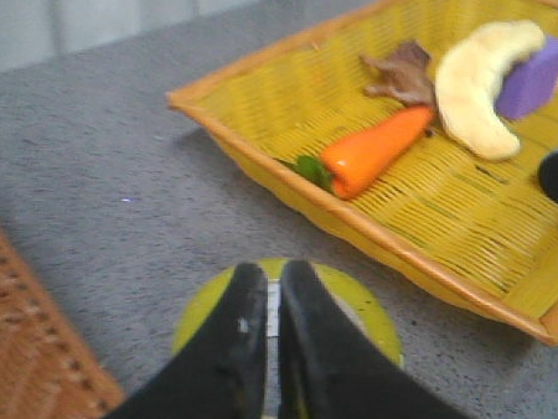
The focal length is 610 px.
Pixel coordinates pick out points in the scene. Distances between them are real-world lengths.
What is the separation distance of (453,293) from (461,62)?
0.249 metres

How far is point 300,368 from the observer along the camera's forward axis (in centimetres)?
8.5

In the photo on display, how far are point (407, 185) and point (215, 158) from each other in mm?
151

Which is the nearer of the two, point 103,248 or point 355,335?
point 355,335

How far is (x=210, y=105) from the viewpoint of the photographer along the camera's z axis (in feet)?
1.432

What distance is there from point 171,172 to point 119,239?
76mm

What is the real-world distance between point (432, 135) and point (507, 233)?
11.1 cm

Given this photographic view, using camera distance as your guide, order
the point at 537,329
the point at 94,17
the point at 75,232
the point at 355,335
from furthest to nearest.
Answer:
the point at 94,17, the point at 75,232, the point at 537,329, the point at 355,335

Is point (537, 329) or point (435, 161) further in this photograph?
point (435, 161)

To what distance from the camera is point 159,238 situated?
1.352 ft

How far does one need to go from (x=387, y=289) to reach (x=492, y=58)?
0.222 metres

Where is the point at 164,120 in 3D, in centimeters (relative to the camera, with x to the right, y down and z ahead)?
(-9.7, -7.5, 51.1)

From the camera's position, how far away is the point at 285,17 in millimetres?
688

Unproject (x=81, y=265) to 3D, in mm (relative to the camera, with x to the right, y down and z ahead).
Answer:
(-125, 35, 389)

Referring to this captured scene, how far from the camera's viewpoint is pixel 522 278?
404 millimetres

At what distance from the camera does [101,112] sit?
0.511m

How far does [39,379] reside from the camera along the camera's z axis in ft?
0.913

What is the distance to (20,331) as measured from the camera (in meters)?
0.288

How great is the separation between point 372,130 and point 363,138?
1.7 centimetres

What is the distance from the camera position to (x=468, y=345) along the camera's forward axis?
373 mm

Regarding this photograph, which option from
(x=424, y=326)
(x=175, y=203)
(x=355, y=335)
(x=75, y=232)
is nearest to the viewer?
(x=355, y=335)

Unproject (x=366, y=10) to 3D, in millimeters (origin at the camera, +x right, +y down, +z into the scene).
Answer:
(80, -182, 549)

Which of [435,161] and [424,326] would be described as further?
[435,161]
